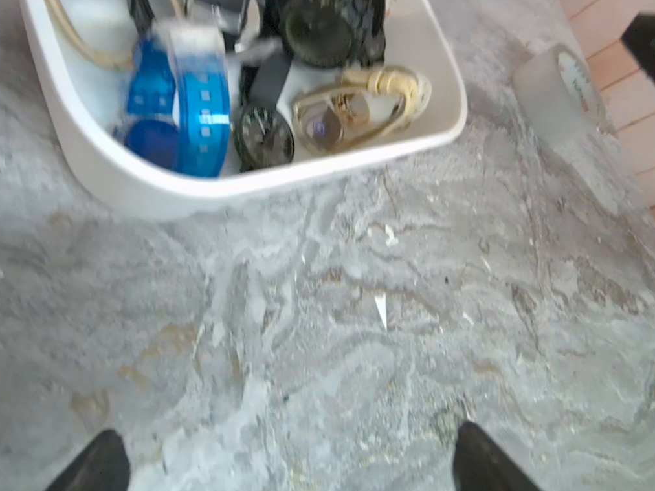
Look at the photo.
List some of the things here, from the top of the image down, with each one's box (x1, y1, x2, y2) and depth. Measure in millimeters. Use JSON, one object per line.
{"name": "white tape roll", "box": [512, 44, 605, 147], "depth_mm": 442}
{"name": "black wristwatch", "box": [232, 50, 295, 171], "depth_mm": 233}
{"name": "beige cable", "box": [293, 66, 432, 155], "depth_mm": 233}

